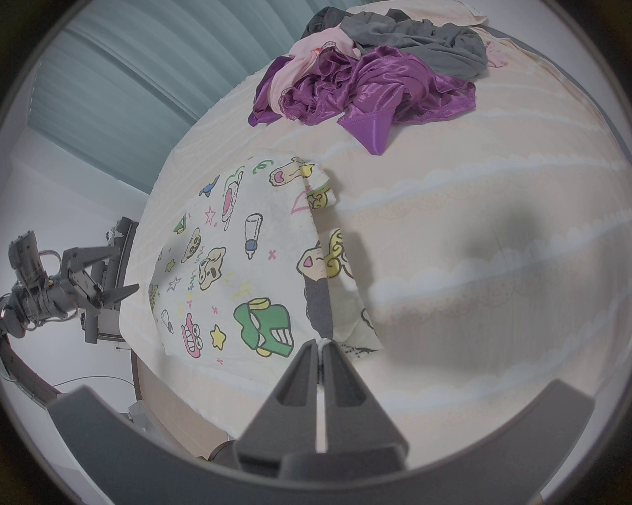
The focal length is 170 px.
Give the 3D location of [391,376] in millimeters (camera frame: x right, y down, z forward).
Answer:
(50, 81, 91)

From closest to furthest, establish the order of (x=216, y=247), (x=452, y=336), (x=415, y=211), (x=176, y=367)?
(x=452, y=336) → (x=415, y=211) → (x=216, y=247) → (x=176, y=367)

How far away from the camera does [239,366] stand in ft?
0.375

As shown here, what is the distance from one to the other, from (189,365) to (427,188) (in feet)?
1.153

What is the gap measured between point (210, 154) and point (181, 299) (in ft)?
1.302

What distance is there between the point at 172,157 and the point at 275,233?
1315mm

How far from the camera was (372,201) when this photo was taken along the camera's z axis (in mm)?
135

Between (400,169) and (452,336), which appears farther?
(400,169)

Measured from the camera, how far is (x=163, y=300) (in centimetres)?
17.7

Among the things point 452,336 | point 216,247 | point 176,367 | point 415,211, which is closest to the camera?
point 452,336

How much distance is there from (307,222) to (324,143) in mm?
131

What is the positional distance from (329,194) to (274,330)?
0.371 ft

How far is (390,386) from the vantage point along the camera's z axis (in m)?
0.089

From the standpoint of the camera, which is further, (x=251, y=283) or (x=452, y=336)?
(x=251, y=283)

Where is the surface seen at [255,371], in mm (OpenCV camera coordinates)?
(-44, 88, 107)

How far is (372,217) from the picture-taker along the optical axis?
131mm

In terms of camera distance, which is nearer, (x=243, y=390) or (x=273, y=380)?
(x=273, y=380)

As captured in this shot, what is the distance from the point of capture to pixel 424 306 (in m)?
0.096

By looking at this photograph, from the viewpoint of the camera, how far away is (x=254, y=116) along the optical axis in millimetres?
247

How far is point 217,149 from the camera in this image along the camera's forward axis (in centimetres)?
35.3

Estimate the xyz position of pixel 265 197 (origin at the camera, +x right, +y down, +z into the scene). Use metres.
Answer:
(-0.042, -0.046, 0.136)

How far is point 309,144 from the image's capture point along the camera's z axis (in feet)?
0.633

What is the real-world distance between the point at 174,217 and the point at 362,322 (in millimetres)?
481
